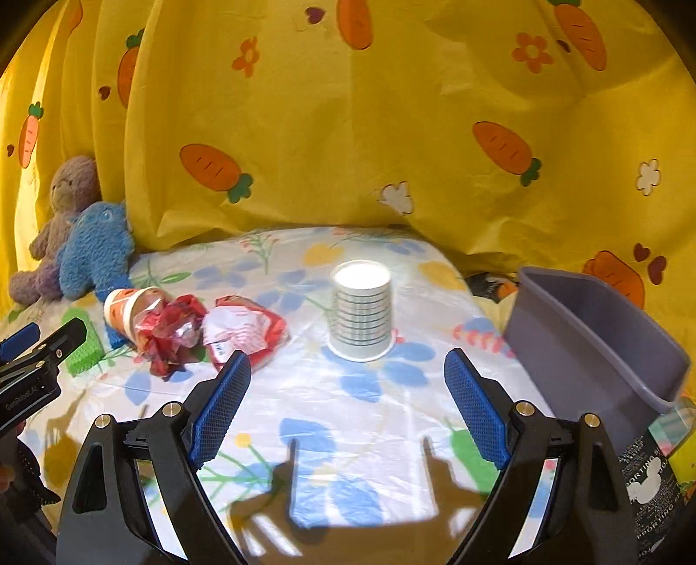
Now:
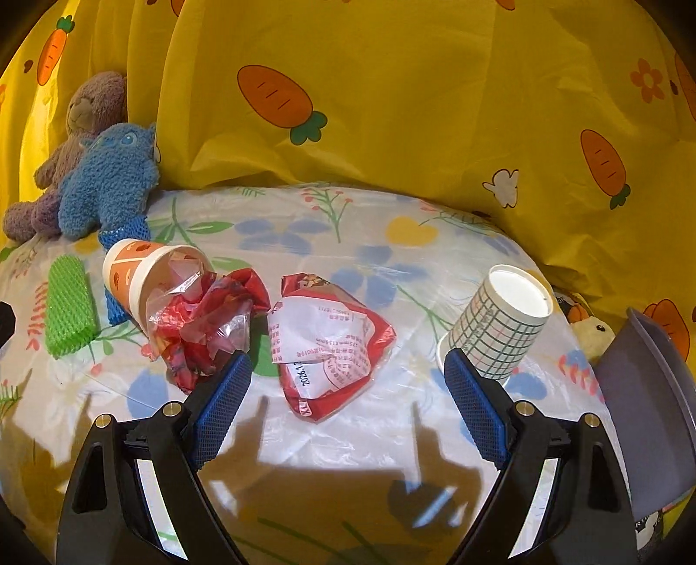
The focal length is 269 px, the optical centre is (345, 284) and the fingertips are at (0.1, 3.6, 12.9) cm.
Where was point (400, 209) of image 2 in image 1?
[316, 238]
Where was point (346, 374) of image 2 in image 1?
[242, 345]
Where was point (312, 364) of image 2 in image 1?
[224, 342]
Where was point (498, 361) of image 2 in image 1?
[356, 329]
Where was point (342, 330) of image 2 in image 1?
[243, 321]
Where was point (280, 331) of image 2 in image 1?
[207, 326]
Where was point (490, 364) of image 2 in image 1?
[351, 332]
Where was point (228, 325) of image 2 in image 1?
[181, 329]
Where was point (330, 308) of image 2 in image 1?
[236, 310]
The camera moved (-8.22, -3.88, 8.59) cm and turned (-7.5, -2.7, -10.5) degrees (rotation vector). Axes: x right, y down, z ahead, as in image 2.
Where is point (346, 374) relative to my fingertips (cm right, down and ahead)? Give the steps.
Match in image 1: (242, 345)
Lens distortion: too large to triangulate
Estimated depth ≈ 13.8 cm
Right of the camera ≈ 0.0 cm
Down from the camera ≈ 4.8 cm
Offset = (right, down, depth) - fingertips = (0.0, 4.8, 13.8) - (0.1, 3.6, 12.9) = (-0.1, 1.2, 0.9) cm
Is that point where the fingertips would close? maybe
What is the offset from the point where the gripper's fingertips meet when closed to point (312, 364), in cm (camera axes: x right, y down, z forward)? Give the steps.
Match in image 1: (224, 342)
Lens distortion: small
Corrected for the turn = (224, 342) rotated by (7.5, 2.7, 10.5) degrees = (235, 284)
Parallax in y = 284 - 364 = -80 px
Pixels from centre = 284 - 284 = 0 px
Depth = (focal length * move down - pixels from centre * move ahead) / parallax = (269 * (-3.88) - 0 * 8.59) / (-80) = (-1043.72 - 0) / (-80) = -1043.72 / (-80) = 13.0 cm
Right of the camera ≈ -1.7 cm
Down from the camera ≈ 4.0 cm
Offset = (right, down, depth) - fingertips = (-1.7, 4.0, 13.0) - (0.1, 3.6, 12.9) = (-1.8, 0.4, 0.1) cm
Is that point where the fingertips would close? yes
